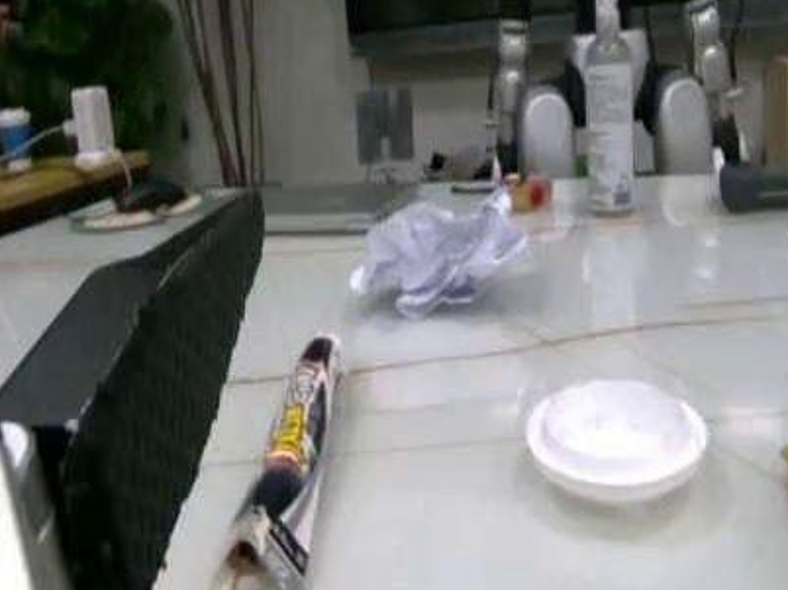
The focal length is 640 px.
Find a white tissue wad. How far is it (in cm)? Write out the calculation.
Location: (434, 253)
Edge pixels: (349, 280), (520, 230)
Size in the image = sqrt((520 - 349)^2 + (280 - 230)^2) = 178 px
Physical size: about 15.4 cm
Depth = focal length * physical size / size in the image = 640 * 15.4 / 178 = 55.4 cm
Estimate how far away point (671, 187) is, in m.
0.85
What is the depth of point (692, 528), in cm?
29.7
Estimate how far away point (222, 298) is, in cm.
10.4
